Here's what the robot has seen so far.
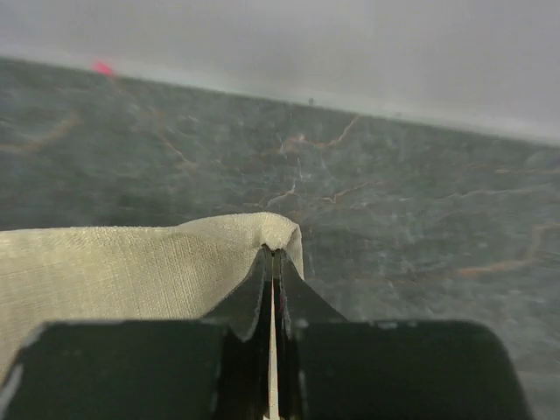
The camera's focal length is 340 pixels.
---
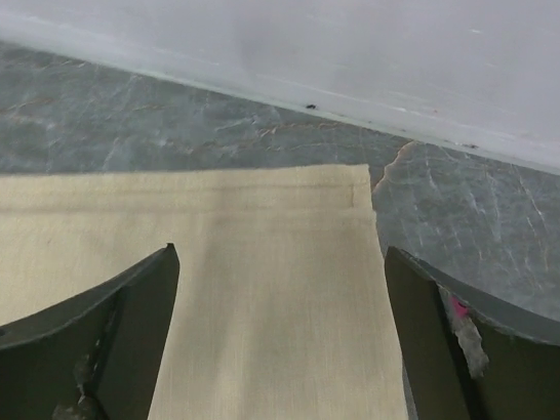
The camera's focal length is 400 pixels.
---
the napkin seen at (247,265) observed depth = 19.6 cm
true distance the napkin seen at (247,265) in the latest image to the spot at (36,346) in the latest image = 13.1 cm
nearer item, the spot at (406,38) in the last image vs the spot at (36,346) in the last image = the spot at (36,346) in the last image
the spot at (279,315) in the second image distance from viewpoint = 19.2 cm
